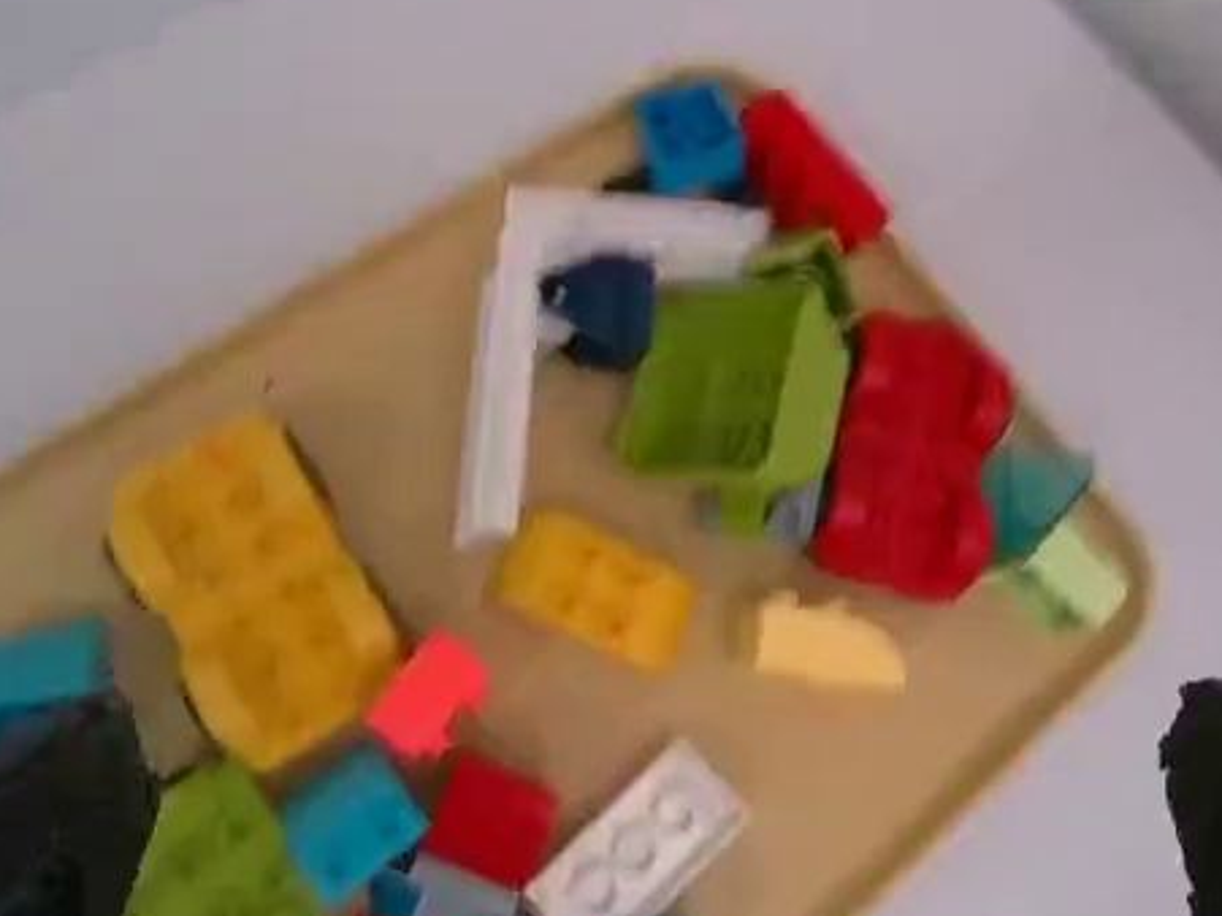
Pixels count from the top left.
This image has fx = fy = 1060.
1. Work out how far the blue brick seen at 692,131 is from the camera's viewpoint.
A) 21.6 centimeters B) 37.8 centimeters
B)
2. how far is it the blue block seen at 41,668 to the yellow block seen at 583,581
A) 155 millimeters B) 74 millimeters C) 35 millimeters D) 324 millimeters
A)
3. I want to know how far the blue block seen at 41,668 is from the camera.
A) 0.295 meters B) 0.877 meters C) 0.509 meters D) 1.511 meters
A)
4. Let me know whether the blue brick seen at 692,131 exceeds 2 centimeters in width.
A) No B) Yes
B)
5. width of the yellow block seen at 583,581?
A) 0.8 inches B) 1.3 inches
B)
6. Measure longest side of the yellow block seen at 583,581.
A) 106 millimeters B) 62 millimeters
B)
